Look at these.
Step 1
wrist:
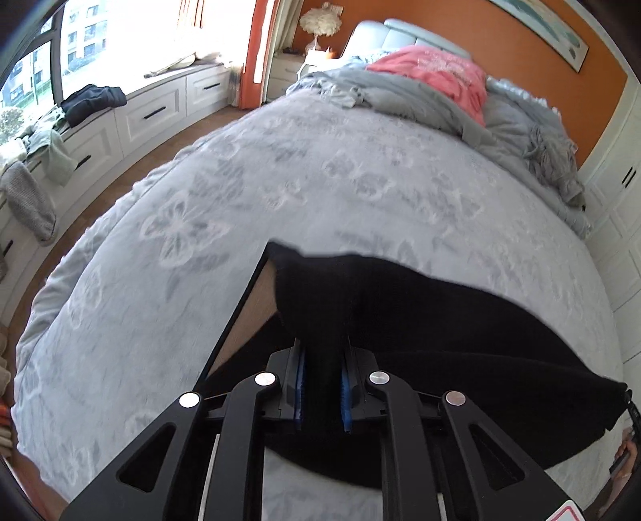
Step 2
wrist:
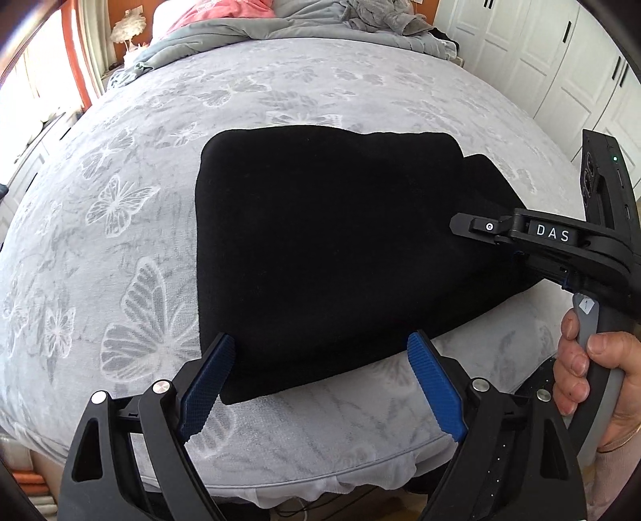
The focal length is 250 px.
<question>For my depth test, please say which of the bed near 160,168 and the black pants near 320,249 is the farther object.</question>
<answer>The bed is more distant.</answer>
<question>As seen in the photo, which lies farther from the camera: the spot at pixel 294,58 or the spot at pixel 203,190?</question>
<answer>The more distant is the spot at pixel 294,58.</answer>
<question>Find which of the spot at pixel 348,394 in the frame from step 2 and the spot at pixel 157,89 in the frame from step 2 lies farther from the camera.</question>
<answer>The spot at pixel 157,89 in the frame from step 2.</answer>
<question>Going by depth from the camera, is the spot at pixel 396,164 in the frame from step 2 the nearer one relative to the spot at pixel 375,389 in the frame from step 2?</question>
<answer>no</answer>
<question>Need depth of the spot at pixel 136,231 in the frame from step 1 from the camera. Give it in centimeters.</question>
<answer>It's about 23.6cm away.</answer>
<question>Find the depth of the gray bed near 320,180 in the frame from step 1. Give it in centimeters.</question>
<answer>Roughly 36.3cm.</answer>
